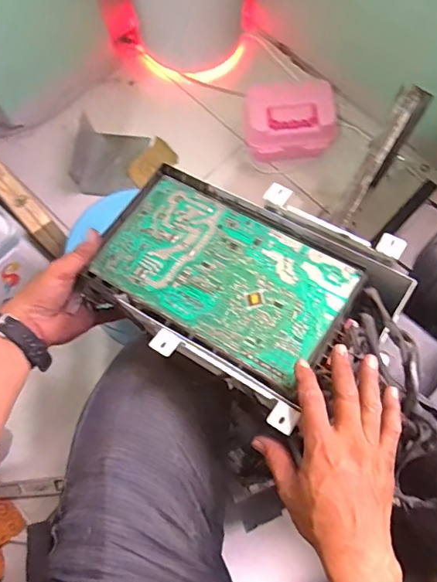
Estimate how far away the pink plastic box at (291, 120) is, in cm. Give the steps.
Edge pixels: (245, 120), (337, 120)
True span ≈ 18.4 cm
Span in pixels = 337 − 245 = 92 px
Focal length ≈ 460 px
Depth = focal length × true span / span in pixels = 460 × 18.4 / 92 = 92.0 cm
